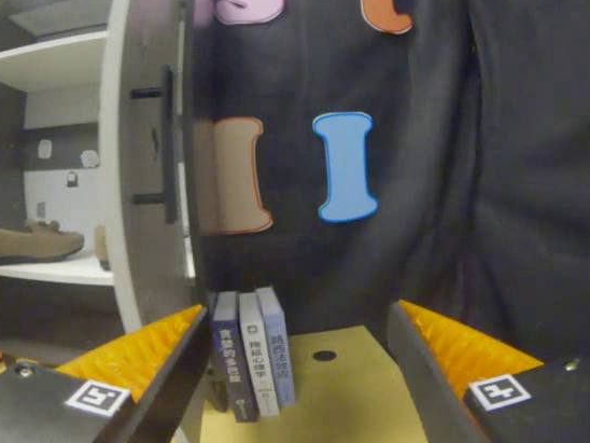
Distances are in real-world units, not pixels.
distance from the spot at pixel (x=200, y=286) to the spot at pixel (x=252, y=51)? 66.7 centimetres
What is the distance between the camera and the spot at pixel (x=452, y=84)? 84.8 centimetres
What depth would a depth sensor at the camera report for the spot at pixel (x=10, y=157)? 61.2 centimetres
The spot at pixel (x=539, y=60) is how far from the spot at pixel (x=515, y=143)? 27.2 centimetres
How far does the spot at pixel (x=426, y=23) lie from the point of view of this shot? 82.2 centimetres
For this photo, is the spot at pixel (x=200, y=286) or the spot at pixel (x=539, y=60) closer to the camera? The spot at pixel (x=200, y=286)
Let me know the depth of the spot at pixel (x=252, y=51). 78.3 centimetres
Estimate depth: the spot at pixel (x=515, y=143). 78.4 centimetres
